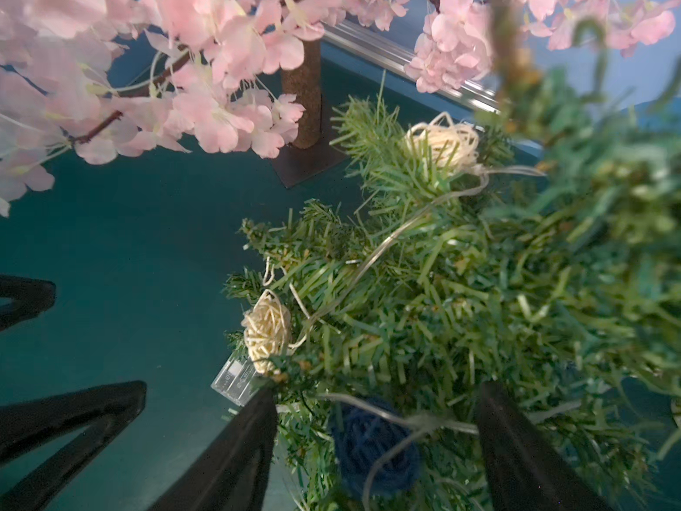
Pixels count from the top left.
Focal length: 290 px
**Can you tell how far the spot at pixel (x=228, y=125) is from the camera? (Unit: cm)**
20.0 cm

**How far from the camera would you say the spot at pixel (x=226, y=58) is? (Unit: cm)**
16.1 cm

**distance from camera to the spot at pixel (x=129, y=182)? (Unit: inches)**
18.4 in

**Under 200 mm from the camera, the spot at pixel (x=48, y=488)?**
yes

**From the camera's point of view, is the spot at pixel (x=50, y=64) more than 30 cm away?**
no

